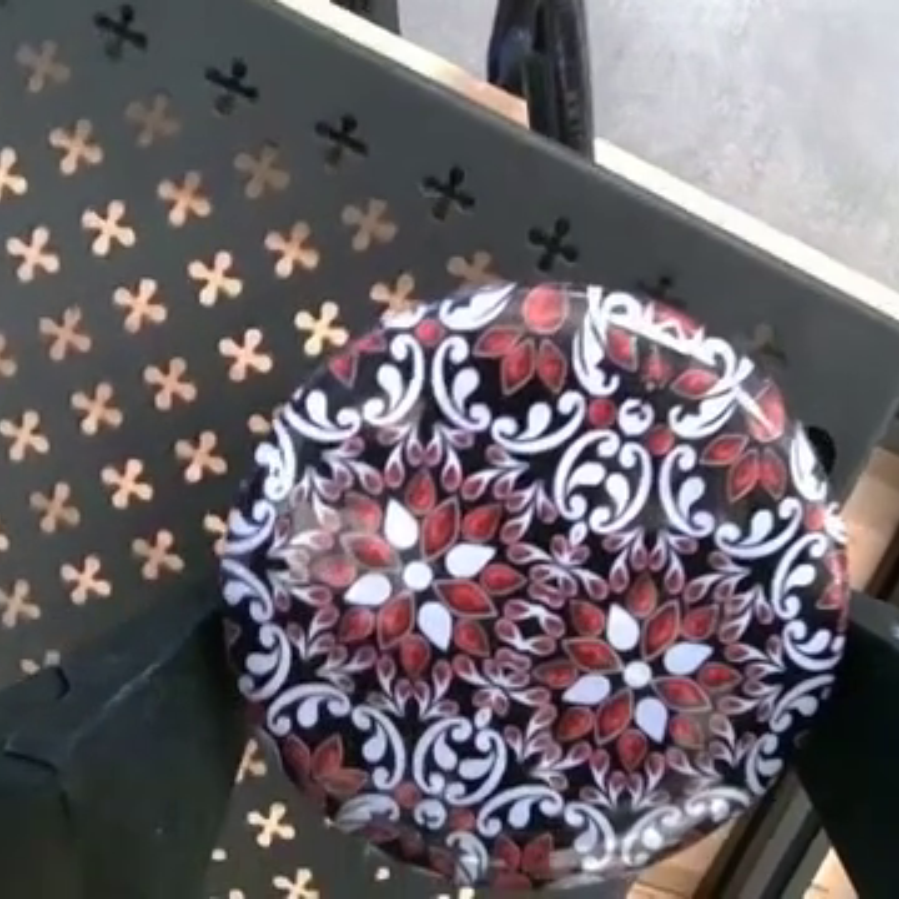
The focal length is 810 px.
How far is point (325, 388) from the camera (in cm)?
7.6
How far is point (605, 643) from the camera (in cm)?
7.6
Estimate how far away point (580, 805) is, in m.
0.079
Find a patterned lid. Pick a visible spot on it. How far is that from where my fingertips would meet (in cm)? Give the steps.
Where the fingertips would meet: at (521, 591), depth ≈ 10.9 cm
Patterned lid: at (535, 580), depth ≈ 7.5 cm
Forward = object depth − fingertip depth = 7.5 − 10.9 = -3.4 cm
Right of the fingertips ≈ -0.2 cm
Down from the fingertips ≈ -0.7 cm
Distance = √(forward² + right² + down²) = √((-3.4)² + (-0.2)² + (-0.7)²) = 3.5 cm
